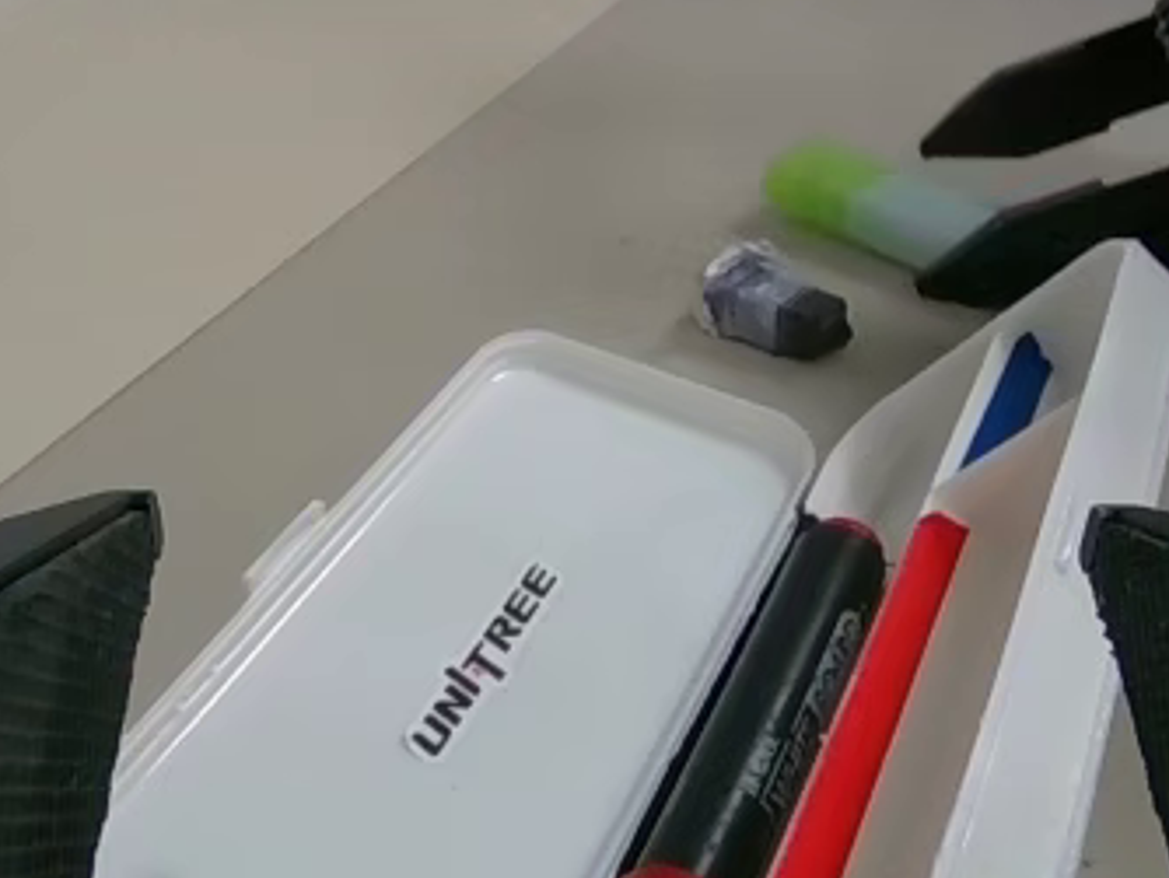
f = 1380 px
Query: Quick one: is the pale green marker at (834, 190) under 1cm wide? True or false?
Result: false
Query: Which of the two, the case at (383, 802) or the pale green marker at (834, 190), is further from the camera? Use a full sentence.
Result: Comparing the pale green marker at (834, 190) and the case at (383, 802), the more distant object is the pale green marker.
